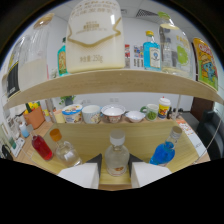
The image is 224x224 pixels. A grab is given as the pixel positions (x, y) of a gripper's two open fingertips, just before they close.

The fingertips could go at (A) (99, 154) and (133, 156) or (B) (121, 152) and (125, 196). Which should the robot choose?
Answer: A

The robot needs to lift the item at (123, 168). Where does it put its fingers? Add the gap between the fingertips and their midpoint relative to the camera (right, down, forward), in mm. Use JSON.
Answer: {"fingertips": [[104, 161], [129, 140]], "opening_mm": 52, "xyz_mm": [9, 53, 114]}

